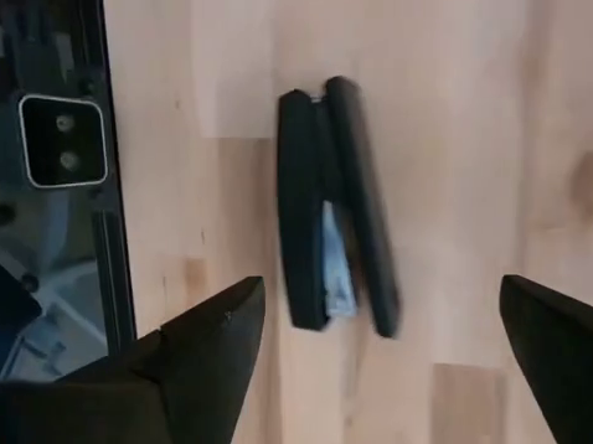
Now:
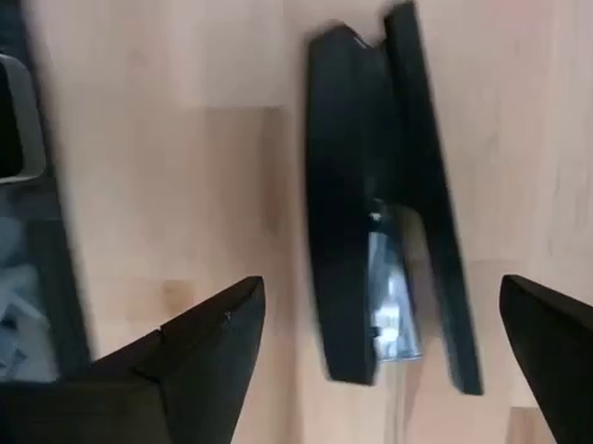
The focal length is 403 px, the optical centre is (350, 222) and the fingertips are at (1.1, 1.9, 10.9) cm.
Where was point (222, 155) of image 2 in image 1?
[228, 171]
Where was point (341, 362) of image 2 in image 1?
[301, 314]
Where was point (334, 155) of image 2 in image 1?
[295, 173]
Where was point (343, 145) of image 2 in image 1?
[300, 167]
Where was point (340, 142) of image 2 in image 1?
[299, 164]
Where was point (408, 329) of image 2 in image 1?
[346, 291]
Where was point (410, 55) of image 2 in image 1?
[340, 109]
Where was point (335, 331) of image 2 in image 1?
[296, 294]
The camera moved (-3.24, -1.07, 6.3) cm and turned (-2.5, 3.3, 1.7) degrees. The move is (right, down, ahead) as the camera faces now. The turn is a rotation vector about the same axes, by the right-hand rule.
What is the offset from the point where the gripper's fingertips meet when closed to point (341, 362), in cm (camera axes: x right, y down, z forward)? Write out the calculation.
Same point in image 1: (301, 314)
Lens distortion: small
With the camera's turn undone = (301, 314) rotated by (2.5, -3.3, -1.7) degrees = (280, 298)
Parallax in y = 298 − 362 = -64 px
Pixels from centre = 298 − 222 = 76 px
Depth = (focal length × move down − pixels from centre × move ahead) ÷ parallax = (403 × (-1.07) − 76 × 6.3) ÷ (-64) = (-431.21 − 478.8) ÷ (-64) = -910.01 ÷ (-64) = 14.2 cm
Right of the camera = (x − centre x) × depth ÷ focal length = (341 − 350) × 14.2 ÷ 403 = -0.3 cm
Down from the camera = (y − centre y) × depth ÷ focal length = (362 − 222) × 14.2 ÷ 403 = 4.9 cm
Offset = (right, down, depth) − fingertips = (-0.3, 4.9, 14.2) − (1.1, 1.9, 10.9) = (-1.4, 3.0, 3.3) cm
Is that point where the fingertips would close? no
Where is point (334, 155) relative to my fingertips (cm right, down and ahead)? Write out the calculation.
Same point in image 1: (295, 173)
Lens distortion: small
With the camera's turn undone = (295, 173) rotated by (2.5, -3.3, -1.7) degrees = (269, 157)
Parallax in x = 269 − 334 = -65 px
Pixels from centre = 269 − 350 = -81 px
Depth = (focal length × move right − pixels from centre × move ahead) ÷ parallax = (403 × (-3.24) − (-81) × 6.3) ÷ (-65) = (-1305.72 − (-510.3)) ÷ (-65) = -795.42 ÷ (-65) = 12.2 cm
Right of the camera = (x − centre x) × depth ÷ focal length = (334 − 350) × 12.2 ÷ 403 = -0.5 cm
Down from the camera = (y − centre y) × depth ÷ focal length = (155 − 222) × 12.2 ÷ 403 = -2.0 cm
Offset = (right, down, depth) − fingertips = (-0.5, -2.0, 12.2) − (1.1, 1.9, 10.9) = (-1.6, -3.9, 1.3) cm
Is that point where the fingertips would close? no
